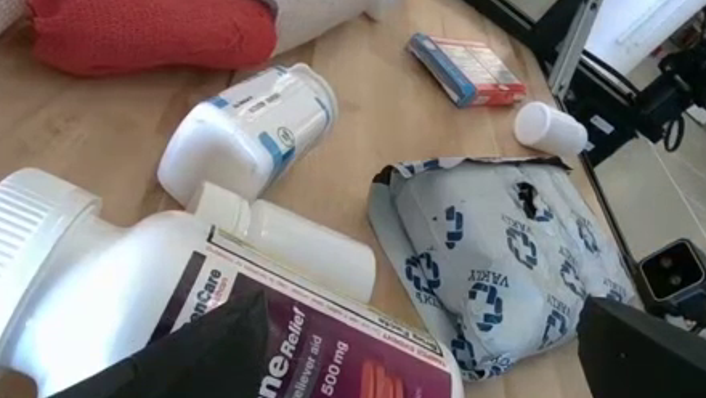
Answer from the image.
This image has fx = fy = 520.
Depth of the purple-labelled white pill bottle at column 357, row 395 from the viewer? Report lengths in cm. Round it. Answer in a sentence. The depth is 13 centimetres.
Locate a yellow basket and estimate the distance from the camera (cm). There isn't a yellow basket in this view.
